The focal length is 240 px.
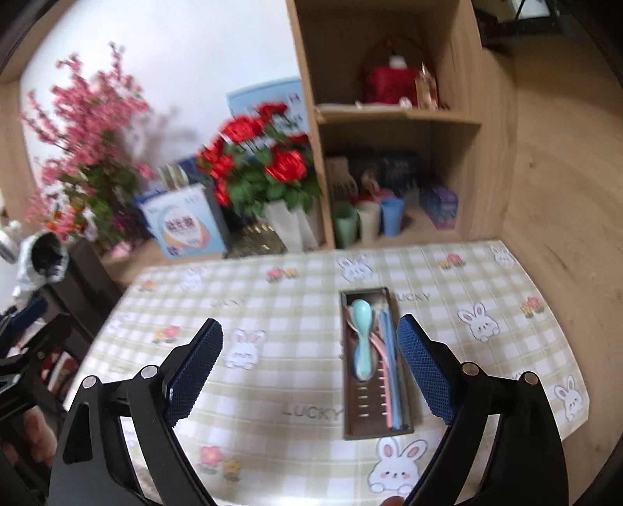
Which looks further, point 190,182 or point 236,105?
point 190,182

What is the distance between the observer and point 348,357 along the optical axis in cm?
37.5

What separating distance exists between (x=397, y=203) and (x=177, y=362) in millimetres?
701

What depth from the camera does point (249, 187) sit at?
18.99 inches

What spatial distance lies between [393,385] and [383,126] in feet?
2.616

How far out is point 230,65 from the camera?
641 millimetres

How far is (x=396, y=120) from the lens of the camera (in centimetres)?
71.3

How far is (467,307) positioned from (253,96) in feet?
2.814

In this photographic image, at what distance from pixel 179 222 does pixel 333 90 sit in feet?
2.252

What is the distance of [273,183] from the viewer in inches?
20.27

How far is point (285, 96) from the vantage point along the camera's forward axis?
65.4 cm

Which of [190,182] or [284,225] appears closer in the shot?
[284,225]

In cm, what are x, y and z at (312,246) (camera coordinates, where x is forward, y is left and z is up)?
(69.5, -1.5, 3.5)

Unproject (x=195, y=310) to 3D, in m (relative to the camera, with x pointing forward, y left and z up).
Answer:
(0.543, 0.278, -0.130)

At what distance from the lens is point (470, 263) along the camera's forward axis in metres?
0.519

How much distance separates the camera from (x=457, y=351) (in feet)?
1.141

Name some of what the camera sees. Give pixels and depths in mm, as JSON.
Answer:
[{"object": "light blue plastic spoon", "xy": [361, 343], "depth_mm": 389}, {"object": "pink utensil", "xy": [380, 346], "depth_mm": 370}, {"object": "long dark rectangular tray", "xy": [347, 389], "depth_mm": 310}, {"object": "tabletop", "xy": [296, 311], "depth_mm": 500}]

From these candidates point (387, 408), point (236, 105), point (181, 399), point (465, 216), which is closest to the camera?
point (181, 399)
